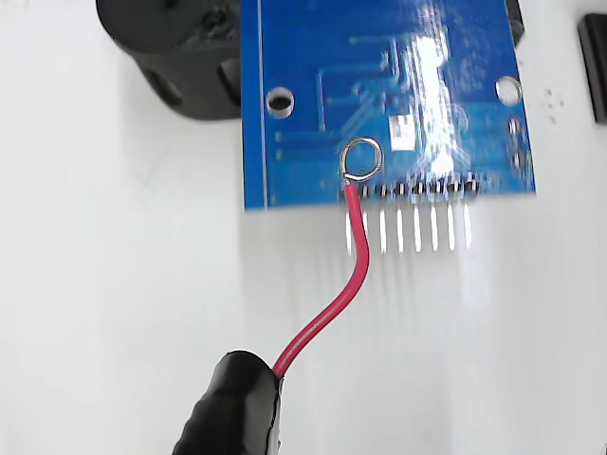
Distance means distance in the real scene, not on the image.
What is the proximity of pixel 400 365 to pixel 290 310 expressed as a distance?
0.165 ft

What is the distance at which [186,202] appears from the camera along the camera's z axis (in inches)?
10.78

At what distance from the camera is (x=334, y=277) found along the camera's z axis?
266mm

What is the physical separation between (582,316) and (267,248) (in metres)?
0.14

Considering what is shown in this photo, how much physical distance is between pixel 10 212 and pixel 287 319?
14.2 centimetres

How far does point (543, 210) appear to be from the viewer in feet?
0.88

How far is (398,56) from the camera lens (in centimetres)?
19.3

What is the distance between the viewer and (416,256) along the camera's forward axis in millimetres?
266

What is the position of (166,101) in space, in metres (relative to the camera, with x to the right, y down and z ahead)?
(-0.068, -0.057, 0.278)

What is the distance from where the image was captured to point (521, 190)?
0.19 m

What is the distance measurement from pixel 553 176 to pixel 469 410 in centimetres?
10.7

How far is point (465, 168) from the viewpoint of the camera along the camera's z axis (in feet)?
0.62

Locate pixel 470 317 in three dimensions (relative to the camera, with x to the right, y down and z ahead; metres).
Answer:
(0.061, 0.036, 0.261)

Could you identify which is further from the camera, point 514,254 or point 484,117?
point 514,254

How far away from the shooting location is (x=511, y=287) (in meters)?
0.26

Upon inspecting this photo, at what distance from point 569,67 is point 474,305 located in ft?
0.40

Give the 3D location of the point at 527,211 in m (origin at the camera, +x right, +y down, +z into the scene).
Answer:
(0.088, -0.008, 0.267)

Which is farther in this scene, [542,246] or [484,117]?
[542,246]

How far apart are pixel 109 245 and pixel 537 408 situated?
7.77 inches

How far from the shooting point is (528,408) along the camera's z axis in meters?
0.25

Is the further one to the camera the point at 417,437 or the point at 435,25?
the point at 417,437
